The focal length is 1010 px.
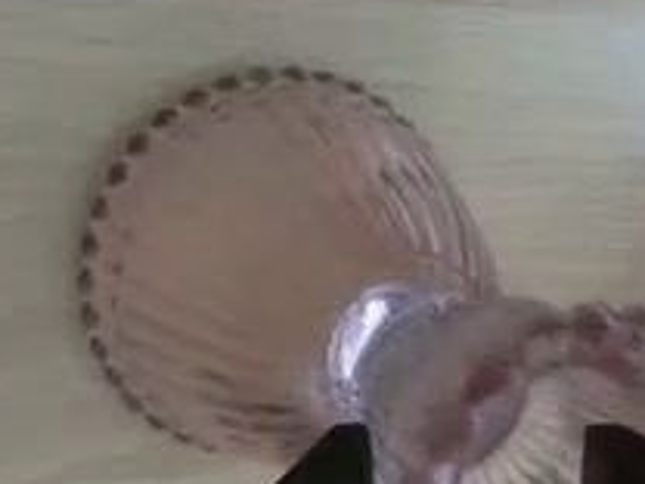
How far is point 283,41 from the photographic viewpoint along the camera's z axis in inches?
6.78

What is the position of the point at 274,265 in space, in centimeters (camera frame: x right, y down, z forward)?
(-0.7, 0.4, 16.0)

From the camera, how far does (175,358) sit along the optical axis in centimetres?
16.5

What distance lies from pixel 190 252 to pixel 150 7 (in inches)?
1.51

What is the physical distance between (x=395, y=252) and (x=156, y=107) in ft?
0.147

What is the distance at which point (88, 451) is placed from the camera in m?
0.175

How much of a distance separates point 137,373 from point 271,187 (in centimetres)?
3.8

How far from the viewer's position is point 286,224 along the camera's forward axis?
16.1 centimetres

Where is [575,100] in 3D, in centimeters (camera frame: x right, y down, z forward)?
(5.0, -2.8, 19.8)

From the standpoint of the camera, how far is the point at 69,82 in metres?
0.161

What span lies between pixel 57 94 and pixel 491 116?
0.258 feet

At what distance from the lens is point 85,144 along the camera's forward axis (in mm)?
164

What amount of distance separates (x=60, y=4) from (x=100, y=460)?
75 millimetres

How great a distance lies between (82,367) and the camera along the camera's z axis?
17.1 cm

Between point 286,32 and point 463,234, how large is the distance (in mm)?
45

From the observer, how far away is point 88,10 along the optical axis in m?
0.159

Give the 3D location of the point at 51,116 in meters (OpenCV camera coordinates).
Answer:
(-0.041, -0.019, 0.161)

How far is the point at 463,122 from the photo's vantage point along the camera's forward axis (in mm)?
189
